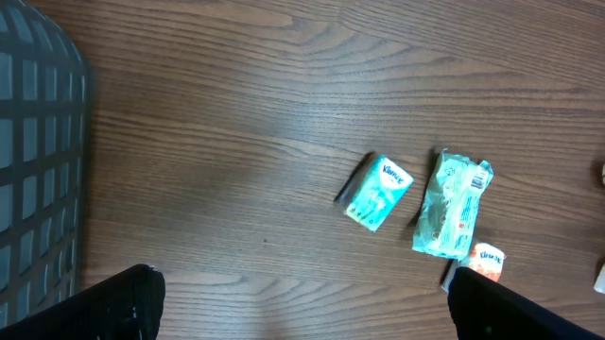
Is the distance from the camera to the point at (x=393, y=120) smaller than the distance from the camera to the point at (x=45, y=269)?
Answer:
no
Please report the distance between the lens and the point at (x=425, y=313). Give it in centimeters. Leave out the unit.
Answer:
40.0
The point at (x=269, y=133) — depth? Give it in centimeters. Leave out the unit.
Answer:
32.5
